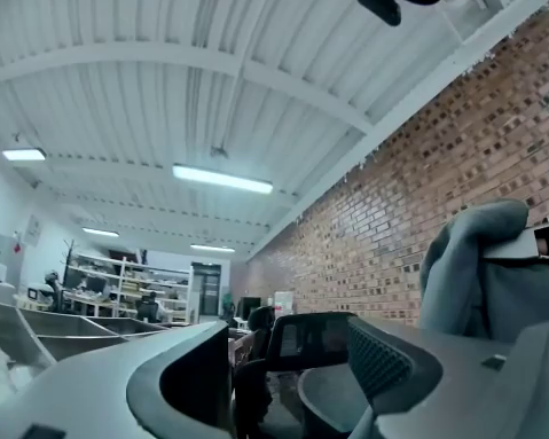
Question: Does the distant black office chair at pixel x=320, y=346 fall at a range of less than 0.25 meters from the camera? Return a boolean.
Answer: false

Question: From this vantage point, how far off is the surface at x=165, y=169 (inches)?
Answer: 94.1 inches

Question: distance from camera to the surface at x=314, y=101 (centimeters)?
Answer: 133.7 centimeters

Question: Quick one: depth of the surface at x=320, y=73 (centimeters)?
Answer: 125.5 centimeters

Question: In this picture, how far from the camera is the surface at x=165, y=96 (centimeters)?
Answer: 140.6 centimeters

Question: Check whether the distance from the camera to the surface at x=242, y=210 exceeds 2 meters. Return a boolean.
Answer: true

